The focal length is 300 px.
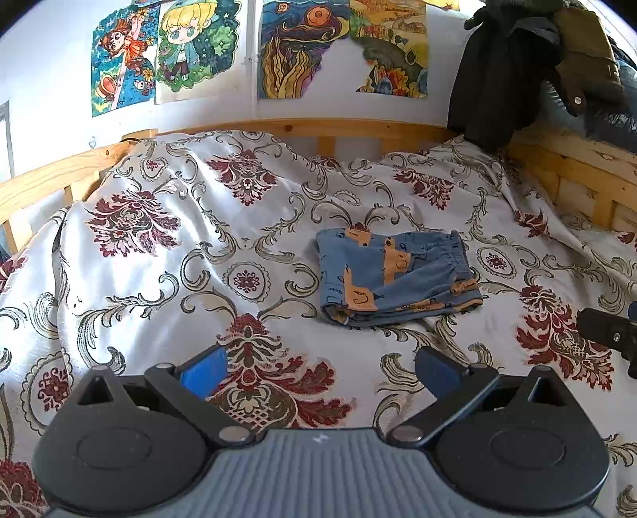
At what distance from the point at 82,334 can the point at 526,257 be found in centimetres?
61.1

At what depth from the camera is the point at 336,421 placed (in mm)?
210

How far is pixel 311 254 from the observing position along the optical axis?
44.6 centimetres

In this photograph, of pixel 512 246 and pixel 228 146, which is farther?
pixel 228 146

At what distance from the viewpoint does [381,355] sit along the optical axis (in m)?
0.27

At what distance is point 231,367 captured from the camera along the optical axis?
0.26 metres

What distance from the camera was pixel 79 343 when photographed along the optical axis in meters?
0.18

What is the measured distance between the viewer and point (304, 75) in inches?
27.43

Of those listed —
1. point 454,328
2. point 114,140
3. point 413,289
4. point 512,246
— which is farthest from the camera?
point 114,140

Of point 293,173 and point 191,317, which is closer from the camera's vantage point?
point 191,317

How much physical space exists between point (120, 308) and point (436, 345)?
1.066 ft

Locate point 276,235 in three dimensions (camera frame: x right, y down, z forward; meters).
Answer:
(-0.072, -0.067, 0.478)

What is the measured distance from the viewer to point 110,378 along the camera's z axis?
0.239ft

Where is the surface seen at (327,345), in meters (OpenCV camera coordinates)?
(0.006, 0.067, 0.280)

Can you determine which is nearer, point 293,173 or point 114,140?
point 293,173

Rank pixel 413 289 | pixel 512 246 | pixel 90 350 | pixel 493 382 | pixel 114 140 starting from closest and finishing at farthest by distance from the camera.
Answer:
pixel 493 382 < pixel 90 350 < pixel 413 289 < pixel 512 246 < pixel 114 140

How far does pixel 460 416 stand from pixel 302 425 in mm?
167

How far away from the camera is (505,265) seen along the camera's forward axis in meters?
0.40

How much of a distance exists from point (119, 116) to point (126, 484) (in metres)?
0.98

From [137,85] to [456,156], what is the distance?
910 millimetres

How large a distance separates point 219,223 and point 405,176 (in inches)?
15.43

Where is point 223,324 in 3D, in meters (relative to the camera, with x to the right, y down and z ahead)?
(-0.103, 0.051, 0.297)

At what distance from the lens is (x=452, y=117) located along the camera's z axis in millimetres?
679
